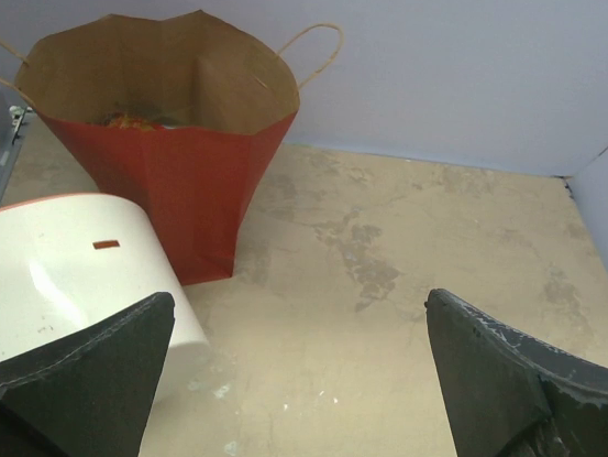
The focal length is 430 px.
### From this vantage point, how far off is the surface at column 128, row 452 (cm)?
The depth is 11.3 cm.

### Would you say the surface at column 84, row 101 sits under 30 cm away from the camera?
no

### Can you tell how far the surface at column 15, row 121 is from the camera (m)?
The depth is 0.739 m.

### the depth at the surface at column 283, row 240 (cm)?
About 71.3 cm from the camera.

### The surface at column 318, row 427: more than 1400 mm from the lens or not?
no

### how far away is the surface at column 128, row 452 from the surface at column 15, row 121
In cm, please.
Straight line: 80.3 cm.

